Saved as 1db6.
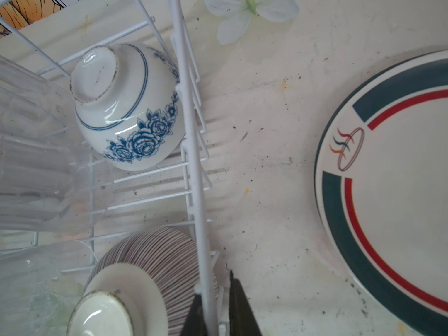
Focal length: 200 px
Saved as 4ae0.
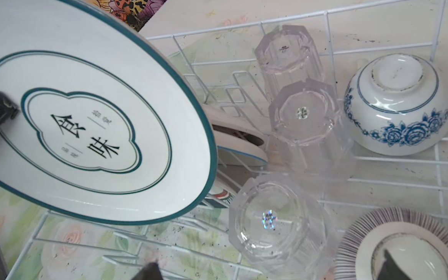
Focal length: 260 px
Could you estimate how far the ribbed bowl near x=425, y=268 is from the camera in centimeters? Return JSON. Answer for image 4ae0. {"estimate_cm": 15.3}
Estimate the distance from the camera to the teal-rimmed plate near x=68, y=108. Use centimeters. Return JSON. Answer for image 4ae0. {"estimate_cm": 18.9}
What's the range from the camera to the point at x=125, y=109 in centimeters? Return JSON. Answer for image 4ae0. {"estimate_cm": 17.6}
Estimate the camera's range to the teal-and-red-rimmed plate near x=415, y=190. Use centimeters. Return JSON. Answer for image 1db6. {"estimate_cm": 15.2}
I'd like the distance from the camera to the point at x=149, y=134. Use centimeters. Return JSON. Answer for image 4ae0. {"estimate_cm": 18.4}
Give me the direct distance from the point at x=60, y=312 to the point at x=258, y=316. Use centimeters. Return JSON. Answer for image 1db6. {"estimate_cm": 22.2}
